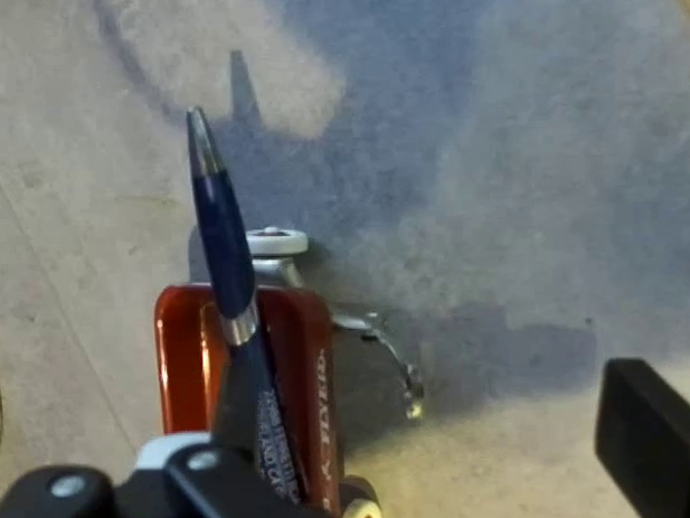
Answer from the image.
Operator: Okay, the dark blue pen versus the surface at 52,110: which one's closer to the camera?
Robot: dark blue pen
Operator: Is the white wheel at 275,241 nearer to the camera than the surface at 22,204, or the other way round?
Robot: white wheel at 275,241
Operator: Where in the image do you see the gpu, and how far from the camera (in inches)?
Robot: Not in this picture
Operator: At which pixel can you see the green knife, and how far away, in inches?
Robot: Not in frame
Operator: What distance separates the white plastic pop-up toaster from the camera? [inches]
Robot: Can't see any white plastic pop-up toaster
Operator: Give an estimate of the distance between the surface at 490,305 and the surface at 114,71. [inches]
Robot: 5.8
